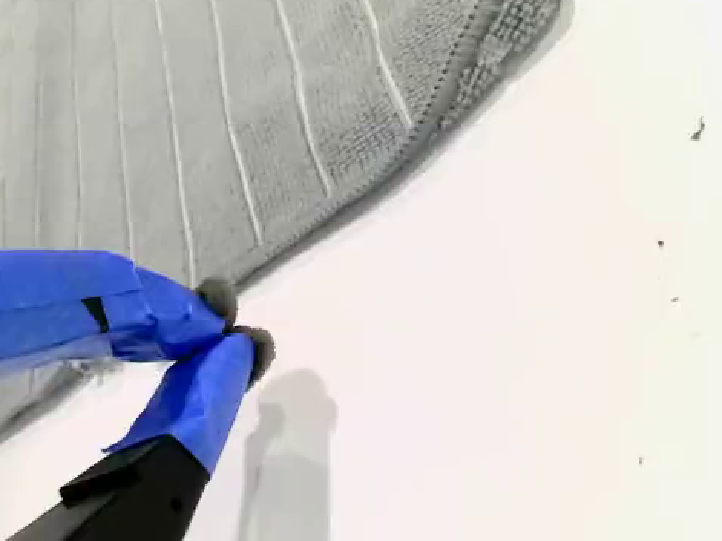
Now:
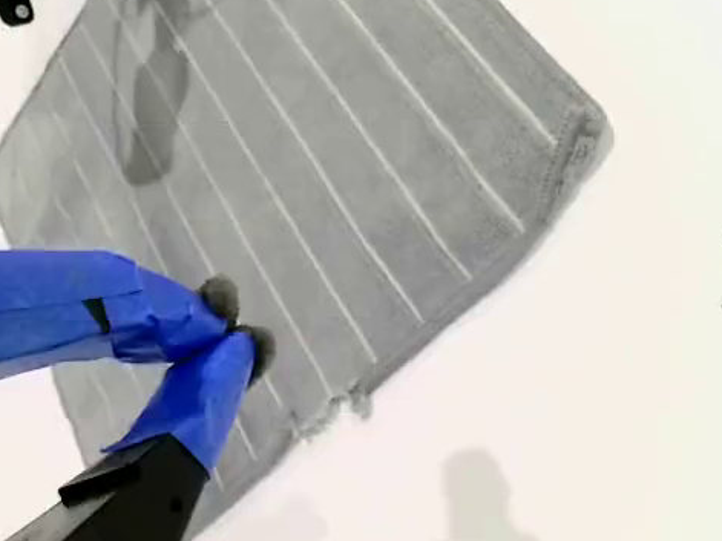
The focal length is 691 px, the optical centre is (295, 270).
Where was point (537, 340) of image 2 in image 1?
[382, 284]
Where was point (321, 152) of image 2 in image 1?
[230, 24]
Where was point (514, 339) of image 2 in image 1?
[356, 279]
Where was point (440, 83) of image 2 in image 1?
out of view
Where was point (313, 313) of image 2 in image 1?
[157, 219]
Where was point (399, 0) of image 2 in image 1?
out of view
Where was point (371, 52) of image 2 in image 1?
out of view
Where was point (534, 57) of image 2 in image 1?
out of view
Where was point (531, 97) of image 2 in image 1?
out of view
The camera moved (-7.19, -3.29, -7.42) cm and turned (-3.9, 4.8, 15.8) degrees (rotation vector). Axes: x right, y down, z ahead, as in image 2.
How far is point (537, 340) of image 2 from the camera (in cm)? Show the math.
In image 1: (382, 284)
Lens distortion: small
With the camera's turn undone = (382, 284) rotated by (3.9, -4.8, -15.8) degrees = (319, 221)
Disparity in x = 319 - 537 = -218 px
Pixels from centre = 319 - 295 = 24 px
Depth = (focal length * move right - pixels from centre * move ahead) / disparity = (691 * (-7.19) - 24 * (-7.42)) / (-218) = (-4968.29 - (-178.08)) / (-218) = -4790.21 / (-218) = 22.0 cm
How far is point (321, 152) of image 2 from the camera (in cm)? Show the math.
In image 1: (230, 24)
Lens distortion: small
With the camera's turn undone = (230, 24) rotated by (3.9, -4.8, -15.8) degrees = (95, 2)
Disparity in x = 95 - 321 = -226 px
Pixels from centre = 95 - 295 = -200 px
Depth = (focal length * move right - pixels from centre * move ahead) / disparity = (691 * (-7.19) - (-200) * (-7.42)) / (-226) = (-4968.29 - 1484) / (-226) = -6452.29 / (-226) = 28.5 cm
